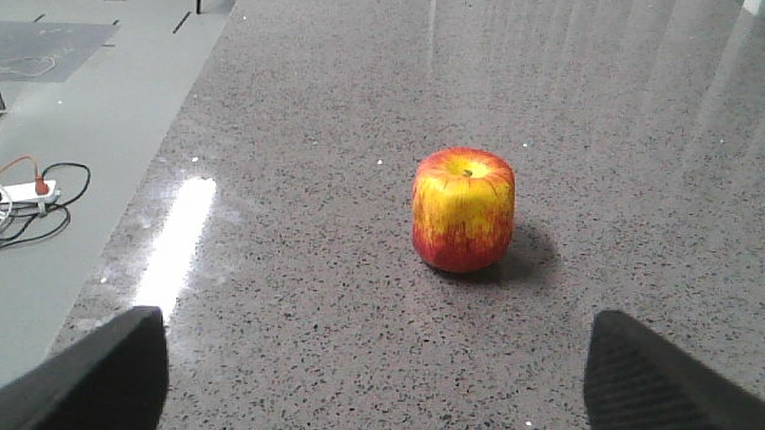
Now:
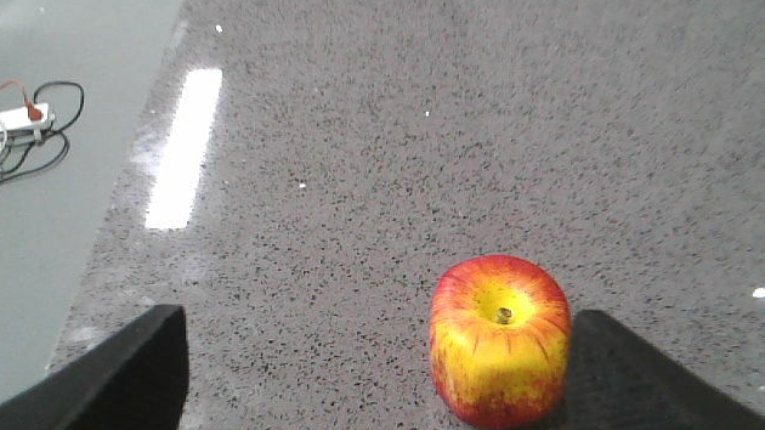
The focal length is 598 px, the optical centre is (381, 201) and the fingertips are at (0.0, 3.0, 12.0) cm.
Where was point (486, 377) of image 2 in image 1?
[452, 205]
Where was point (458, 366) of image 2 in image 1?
[432, 200]
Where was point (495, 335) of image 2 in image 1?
[460, 179]
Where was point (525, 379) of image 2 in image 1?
[480, 210]
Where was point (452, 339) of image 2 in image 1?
[429, 182]
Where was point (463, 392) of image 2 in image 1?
[436, 224]
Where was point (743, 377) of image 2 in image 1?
[650, 259]
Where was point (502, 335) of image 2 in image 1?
[465, 179]
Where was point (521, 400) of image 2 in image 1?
[478, 234]
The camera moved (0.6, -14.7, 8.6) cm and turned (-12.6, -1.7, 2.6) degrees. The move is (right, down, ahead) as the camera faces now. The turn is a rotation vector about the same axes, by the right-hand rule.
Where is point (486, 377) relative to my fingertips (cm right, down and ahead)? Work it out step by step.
Same point in image 1: (452, 205)
Lens distortion: small
With the camera's turn undone = (452, 205) rotated by (12.6, 1.7, -2.6) degrees = (469, 68)
Shift in y = 68 − 377 = -309 px
Pixels from centre = 68 − 201 = -133 px
Depth = (focal length × move down − pixels from centre × move ahead) ÷ shift = (598 × (-14.7) − (-133) × 8.6) ÷ (-309) = (-8790.6 − (-1143.8)) ÷ (-309) = -7646.8 ÷ (-309) = 24.7 cm
Right of the camera = (x − centre x) × depth ÷ focal length = (486 − 381) × 24.7 ÷ 598 = 4.3 cm
Down from the camera = (y − centre y) × depth ÷ focal length = (377 − 201) × 24.7 ÷ 598 = 7.3 cm
From the fingertips = (right, down, depth) − fingertips = (4.3, 7.3, 24.7) − (0.0, 3.0, 12.0) = (4.3, 4.3, 12.7) cm
Is that point where the fingertips would close? no
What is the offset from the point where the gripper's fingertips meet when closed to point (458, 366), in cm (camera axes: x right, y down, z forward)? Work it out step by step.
Same point in image 1: (432, 200)
Lens distortion: small
With the camera's turn undone = (432, 200) rotated by (12.6, 1.7, -2.6) degrees = (448, 63)
Shift in y = 63 − 366 = -303 px
Pixels from centre = 63 − 201 = -138 px
Depth = (focal length × move down − pixels from centre × move ahead) ÷ shift = (598 × (-14.7) − (-138) × 8.6) ÷ (-303) = (-8790.6 − (-1186.8)) ÷ (-303) = -7603.8 ÷ (-303) = 25.1 cm
Right of the camera = (x − centre x) × depth ÷ focal length = (458 − 381) × 25.1 ÷ 598 = 3.2 cm
Down from the camera = (y − centre y) × depth ÷ focal length = (366 − 201) × 25.1 ÷ 598 = 6.9 cm
From the fingertips = (right, down, depth) − fingertips = (3.2, 6.9, 25.1) − (0.0, 3.0, 12.0) = (3.2, 3.9, 13.1) cm
Is that point where the fingertips would close? no
